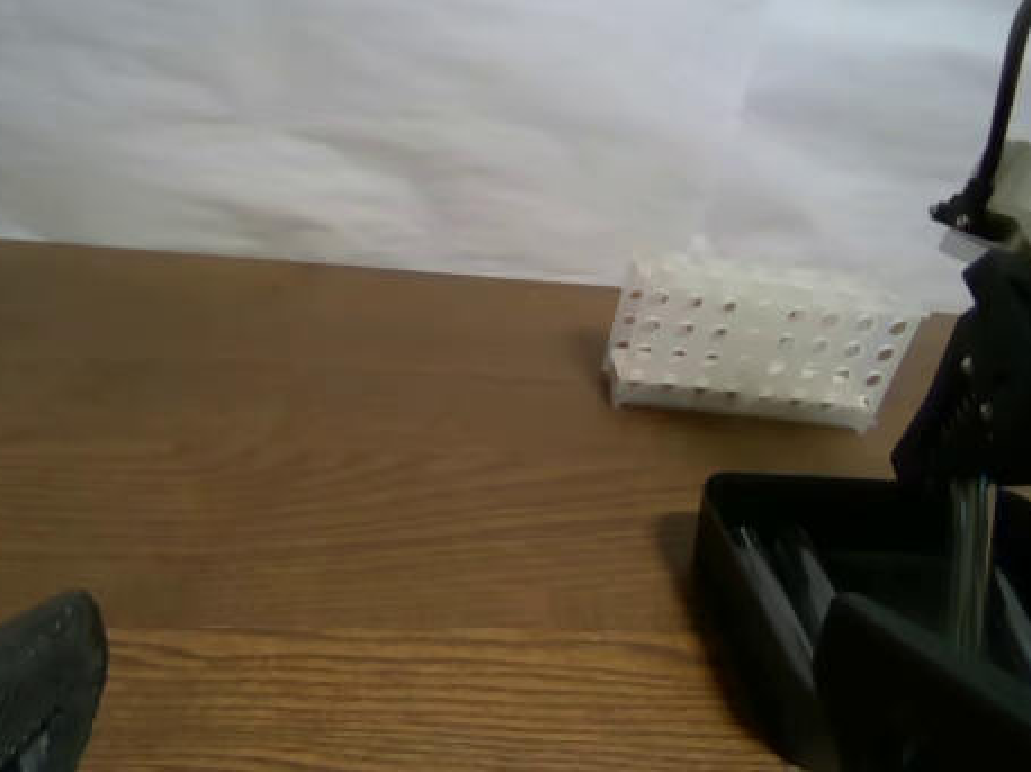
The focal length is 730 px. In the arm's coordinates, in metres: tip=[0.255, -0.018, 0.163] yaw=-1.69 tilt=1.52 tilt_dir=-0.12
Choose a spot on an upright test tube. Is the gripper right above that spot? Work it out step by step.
Upright test tube: pixel (969, 570)
Spot straight below the gripper: below the picture
Gap right in the picture ≈ 0.218 m
Gap up in the picture ≈ 0.155 m
Picture right, in the arm's axes = (cos(yaw), sin(yaw)) = (cos(-1.69), sin(-1.69)) = (-0.119, -0.993)
Picture up, in the arm's axes = (-sin(yaw), cos(yaw)) = (0.993, -0.119)
Move = gap right × picture right + gap up × picture up = 0.218 × (-0.119, -0.993) + 0.155 × (0.993, -0.119) = (0.128, -0.235) m
Goal = tip + move = (0.255, -0.018) + (0.128, -0.235) = (0.383, -0.253) m
Distance to move = √(0.128² + (-0.235)²) = 0.268 m
Lined up (within 0.02 m)? 0.268 ≥ 0.02, so no
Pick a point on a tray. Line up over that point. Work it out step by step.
Tray: pixel (766, 604)
Spot straight below the gripper: below the picture
Gap right in the picture ≈ 0.139 m
Gap up in the picture ≈ 0.147 m
Picture right, in the arm's axes = (cos(yaw), sin(yaw)) = (cos(-1.69), sin(-1.69)) = (-0.119, -0.993)
Picture up, in the arm's axes = (-sin(yaw), cos(yaw)) = (0.993, -0.119)
Move = gap right × picture right + gap up × picture up = 0.139 × (-0.119, -0.993) + 0.147 × (0.993, -0.119) = (0.129, -0.156) m
Goal = tip + move = (0.255, -0.018) + (0.129, -0.156) = (0.384, -0.174) m
Distance to move = √(0.129² + (-0.156)²) = 0.202 m
Lined up before the move (within 0.02 m)? 0.202 ≥ 0.02, so no
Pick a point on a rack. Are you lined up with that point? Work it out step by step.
Rack: pixel (766, 349)
Spot straight below the gripper: below the picture
Gap right in the picture ≈ 0.212 m
Gap up in the picture ≈ 0.367 m
Picture right, in the arm's axes = (cos(yaw), sin(yaw)) = (cos(-1.69), sin(-1.69)) = (-0.119, -0.993)
Picture up, in the arm's axes = (-sin(yaw), cos(yaw)) = (0.993, -0.119)
Move = gap right × picture right + gap up × picture up = 0.212 × (-0.119, -0.993) + 0.367 × (0.993, -0.119) = (0.339, -0.254) m
Goal = tip + move = (0.255, -0.018) + (0.339, -0.254) = (0.594, -0.272) m
Distance to move = √(0.339² + (-0.254)²) = 0.424 m
Lined up (within 0.02 m)? 0.424 ≥ 0.02, so no
